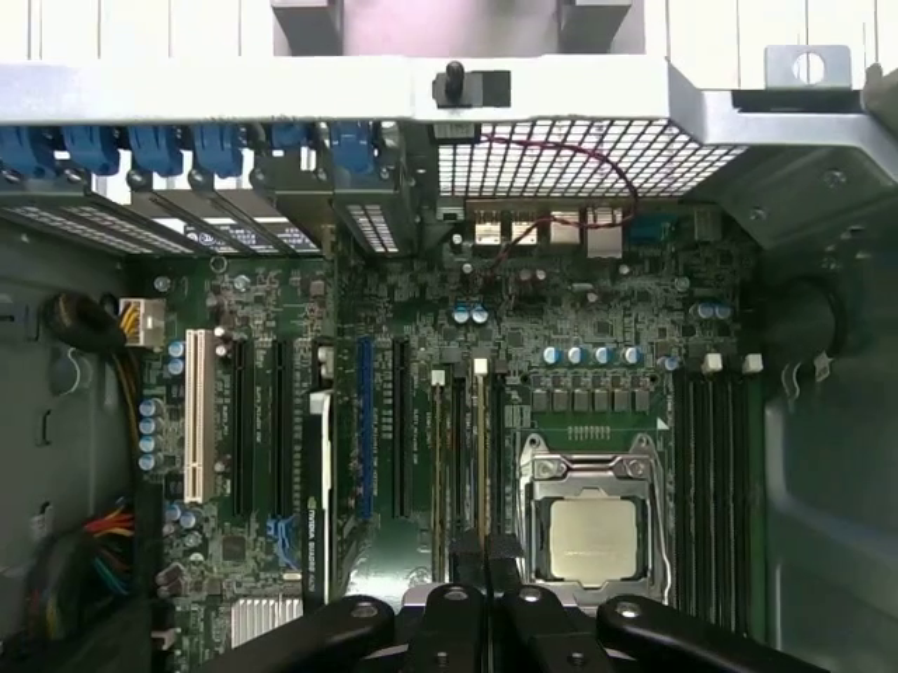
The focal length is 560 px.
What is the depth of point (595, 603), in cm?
27.5
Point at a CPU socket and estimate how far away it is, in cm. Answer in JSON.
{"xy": [588, 534], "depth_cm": 27.6}
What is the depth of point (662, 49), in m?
0.31
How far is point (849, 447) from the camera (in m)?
0.23
